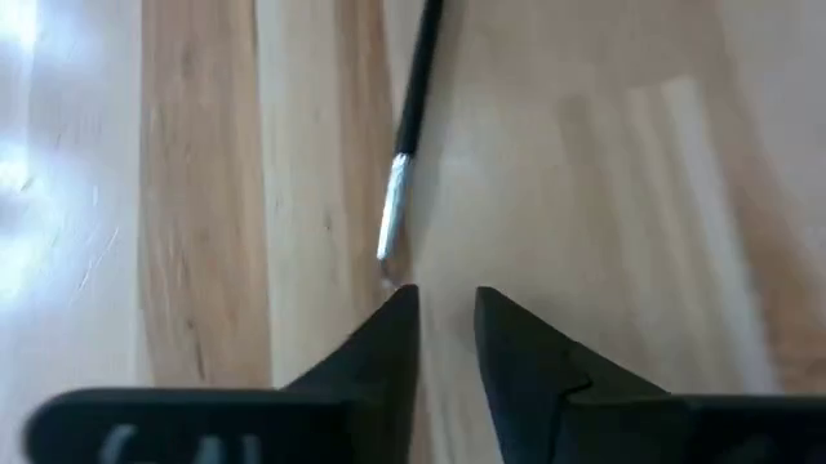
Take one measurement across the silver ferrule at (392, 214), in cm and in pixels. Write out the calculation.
Real span: about 3.3 cm
Edge pixels: (384, 260), (403, 153)
Span in the image = sqrt((403 - 384)^2 + (260 - 153)^2) = 109 px
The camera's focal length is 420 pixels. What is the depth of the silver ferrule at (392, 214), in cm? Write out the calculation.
Distance from the camera = focal length * real span / span in the image = 420 * 3.3 / 109 = 12.7 cm
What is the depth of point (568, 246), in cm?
11.8
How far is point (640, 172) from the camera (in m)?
0.12
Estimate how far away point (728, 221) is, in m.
0.11
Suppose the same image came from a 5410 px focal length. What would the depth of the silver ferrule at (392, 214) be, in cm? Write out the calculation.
Distance from the camera = focal length * real span / span in the image = 5410 * 3.3 / 109 = 163.8 cm
